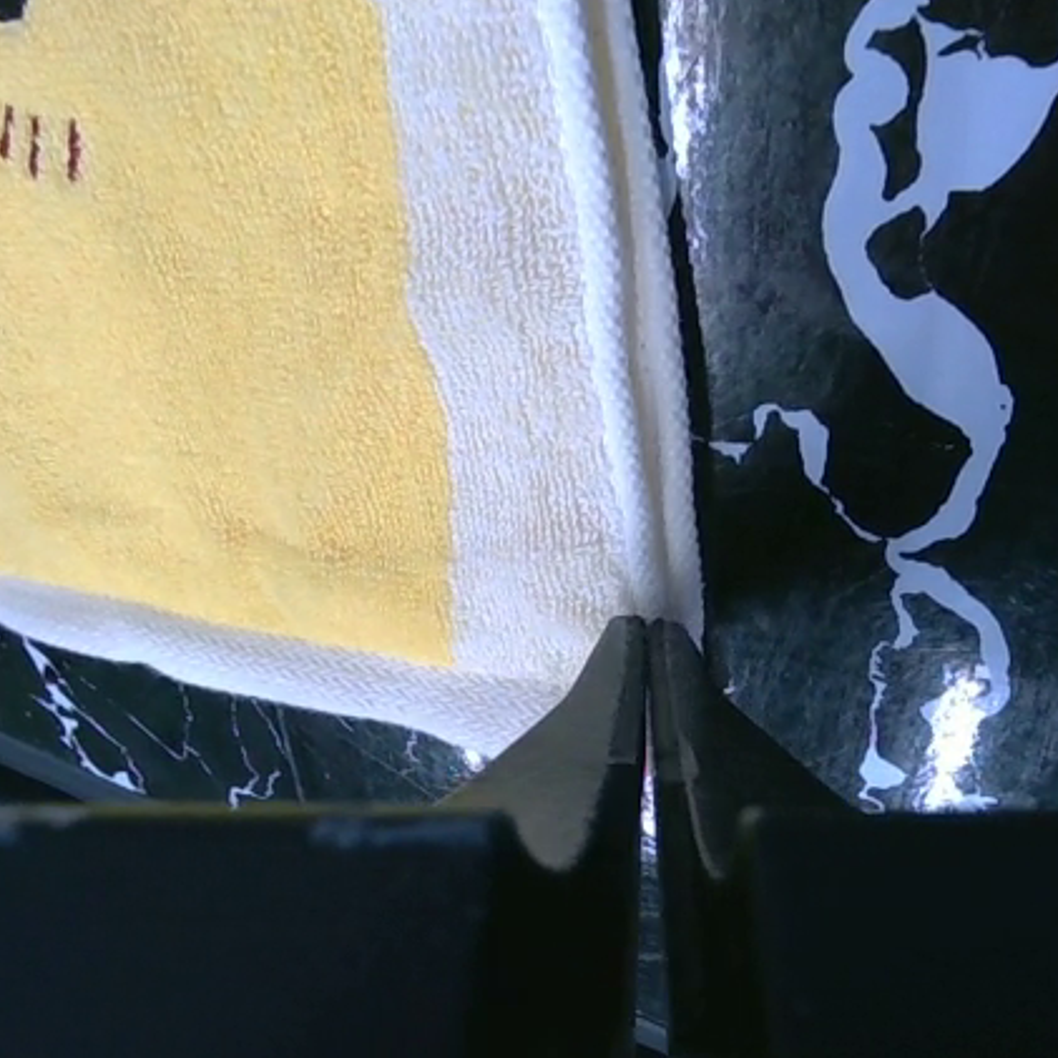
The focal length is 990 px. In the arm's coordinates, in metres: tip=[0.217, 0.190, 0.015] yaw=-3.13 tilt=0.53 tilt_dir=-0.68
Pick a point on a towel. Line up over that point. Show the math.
Towel: pixel (265, 373)
Where the gripper would land: (659, 627)
Error right in the picture ≈ -0.065 m
Error up in the picture ≈ 0.034 m
Picture right, in the arm's axes = (cos(yaw), sin(yaw)) = (cos(-3.13), sin(-3.13)) = (-1.000, -0.012)
Picture up, in the arm's axes = (-sin(yaw), cos(yaw)) = (0.012, -1.000)
Move = error right * picture right + error up * picture up = -0.065 * (-1.000, -0.012) + 0.034 * (0.012, -1.000) = (0.065, -0.033) m
Goal = tip + move = (0.217, 0.190) + (0.065, -0.033) = (0.282, 0.157) m
Length of the move = sqrt(0.065^2 + (-0.033)^2) = 0.073 m
Already lined up (within 0.02 m)? 0.073 >= 0.02, so no
